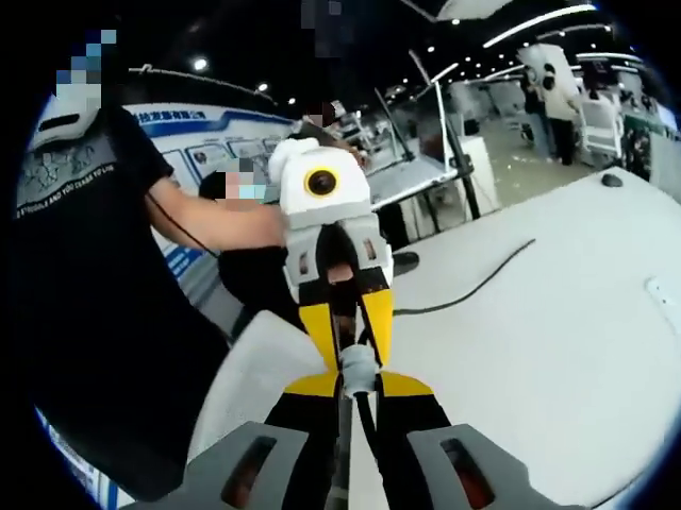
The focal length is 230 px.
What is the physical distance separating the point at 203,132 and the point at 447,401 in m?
2.457

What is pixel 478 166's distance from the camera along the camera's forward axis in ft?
5.184

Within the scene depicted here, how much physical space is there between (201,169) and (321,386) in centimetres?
207.1

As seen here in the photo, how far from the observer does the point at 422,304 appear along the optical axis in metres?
0.409

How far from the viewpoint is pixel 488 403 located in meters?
0.205

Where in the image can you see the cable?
(369, 417)

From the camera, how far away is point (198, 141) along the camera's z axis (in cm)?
145.9

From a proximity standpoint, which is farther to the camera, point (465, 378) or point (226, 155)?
point (226, 155)

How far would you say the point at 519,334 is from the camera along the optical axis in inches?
10.05

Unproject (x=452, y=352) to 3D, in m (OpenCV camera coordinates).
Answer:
(0.154, 0.134, 0.297)

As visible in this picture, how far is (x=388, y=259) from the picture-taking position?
6.57 inches

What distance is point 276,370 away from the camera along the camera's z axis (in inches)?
12.50

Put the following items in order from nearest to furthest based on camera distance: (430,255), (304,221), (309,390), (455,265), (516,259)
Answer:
(309,390) → (304,221) → (516,259) → (455,265) → (430,255)

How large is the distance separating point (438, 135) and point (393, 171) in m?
0.330

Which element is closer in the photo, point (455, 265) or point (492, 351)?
point (492, 351)

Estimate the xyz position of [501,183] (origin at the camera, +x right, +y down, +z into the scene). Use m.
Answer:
(1.863, -1.001, 2.204)

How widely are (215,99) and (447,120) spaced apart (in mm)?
2581

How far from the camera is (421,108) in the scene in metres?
0.563
